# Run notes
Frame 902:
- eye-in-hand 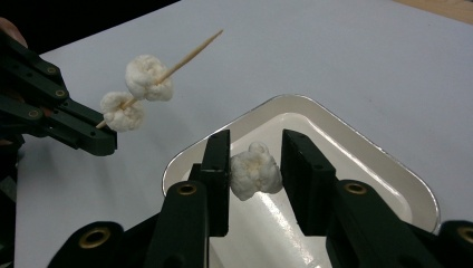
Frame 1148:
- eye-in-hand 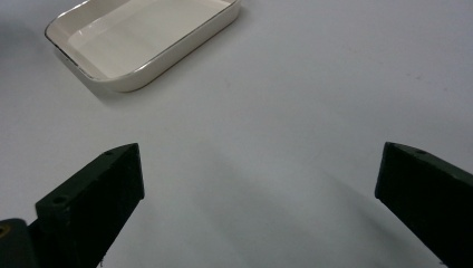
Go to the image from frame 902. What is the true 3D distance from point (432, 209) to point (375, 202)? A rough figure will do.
12 centimeters

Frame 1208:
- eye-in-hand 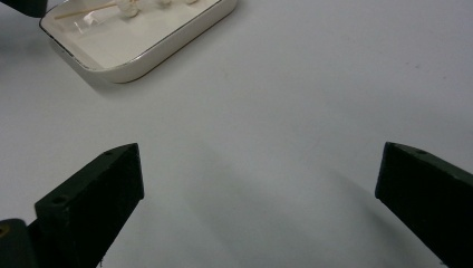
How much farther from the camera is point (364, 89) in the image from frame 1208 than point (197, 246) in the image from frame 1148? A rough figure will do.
3 centimeters

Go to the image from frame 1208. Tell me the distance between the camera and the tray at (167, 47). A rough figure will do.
18 centimeters

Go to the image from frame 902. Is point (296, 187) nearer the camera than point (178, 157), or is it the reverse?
point (296, 187)

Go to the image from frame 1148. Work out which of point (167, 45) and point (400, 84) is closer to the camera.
point (400, 84)

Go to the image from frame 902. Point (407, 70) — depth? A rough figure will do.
25 centimeters

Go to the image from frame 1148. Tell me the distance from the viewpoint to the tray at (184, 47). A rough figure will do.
18 centimeters

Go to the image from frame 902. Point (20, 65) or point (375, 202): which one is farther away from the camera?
point (20, 65)

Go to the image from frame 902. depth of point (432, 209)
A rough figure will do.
15 centimeters

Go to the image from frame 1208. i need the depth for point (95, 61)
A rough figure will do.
20 centimeters

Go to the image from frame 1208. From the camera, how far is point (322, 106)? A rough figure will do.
14 centimeters

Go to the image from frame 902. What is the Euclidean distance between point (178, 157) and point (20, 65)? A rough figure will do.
12 centimeters

